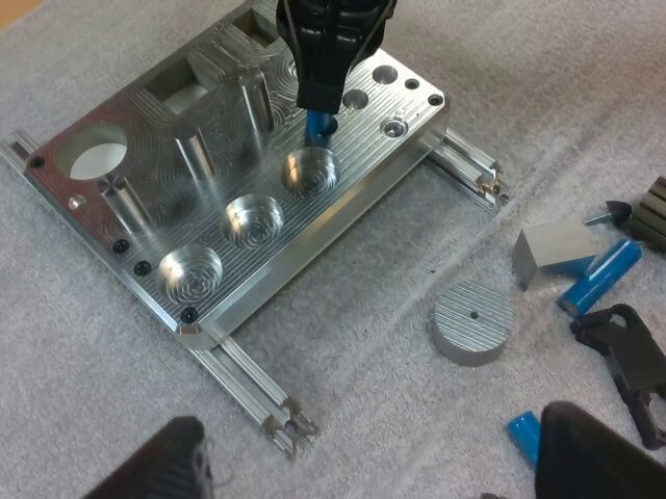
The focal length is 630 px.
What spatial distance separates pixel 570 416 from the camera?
0.091m

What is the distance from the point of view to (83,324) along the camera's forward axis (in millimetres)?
441

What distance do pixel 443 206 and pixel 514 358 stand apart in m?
0.124

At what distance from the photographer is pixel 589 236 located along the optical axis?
41.2cm

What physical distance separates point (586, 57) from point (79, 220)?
1.361 feet

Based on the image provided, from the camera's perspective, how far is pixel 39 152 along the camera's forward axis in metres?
0.439

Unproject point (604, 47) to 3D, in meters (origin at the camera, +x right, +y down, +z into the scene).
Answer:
(0.215, -0.179, 0.534)

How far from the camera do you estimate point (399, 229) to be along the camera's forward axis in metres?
0.464

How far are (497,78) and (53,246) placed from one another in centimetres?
37.2

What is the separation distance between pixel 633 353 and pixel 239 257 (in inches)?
9.99

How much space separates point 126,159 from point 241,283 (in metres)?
0.127

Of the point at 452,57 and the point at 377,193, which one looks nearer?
the point at 377,193

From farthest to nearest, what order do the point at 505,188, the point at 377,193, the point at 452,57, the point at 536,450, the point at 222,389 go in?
the point at 452,57
the point at 505,188
the point at 377,193
the point at 222,389
the point at 536,450

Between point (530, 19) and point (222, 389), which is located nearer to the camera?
point (222, 389)

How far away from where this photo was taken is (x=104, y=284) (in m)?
0.454

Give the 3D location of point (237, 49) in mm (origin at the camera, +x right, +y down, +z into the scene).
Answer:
(-81, -158, 474)

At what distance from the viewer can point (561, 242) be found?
41.1 centimetres

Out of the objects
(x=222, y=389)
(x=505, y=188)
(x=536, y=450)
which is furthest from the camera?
(x=505, y=188)

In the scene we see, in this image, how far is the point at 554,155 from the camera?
0.488m

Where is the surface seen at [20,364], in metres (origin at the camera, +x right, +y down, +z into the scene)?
(-0.219, 0.069, 0.430)

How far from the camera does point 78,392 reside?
41.9 centimetres

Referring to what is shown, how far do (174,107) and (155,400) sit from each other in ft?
0.715

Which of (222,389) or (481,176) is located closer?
(222,389)
